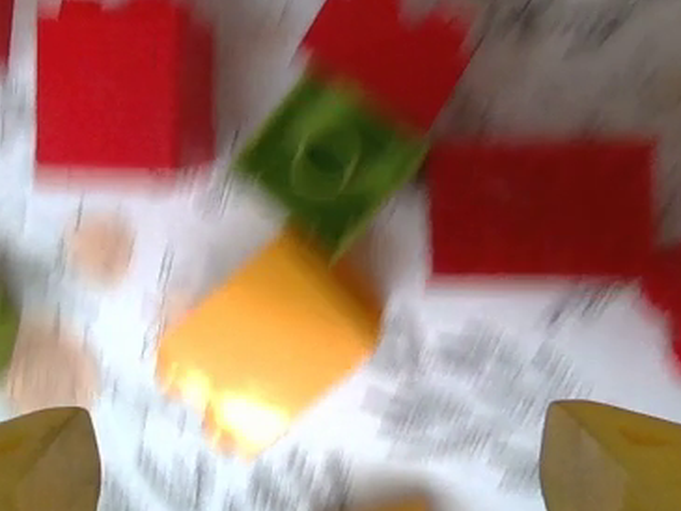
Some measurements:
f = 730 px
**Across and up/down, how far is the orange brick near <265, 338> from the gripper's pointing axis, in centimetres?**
Left by 1.0 centimetres / down by 2.5 centimetres.

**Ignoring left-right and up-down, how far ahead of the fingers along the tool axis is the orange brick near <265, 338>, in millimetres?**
~51 millimetres.

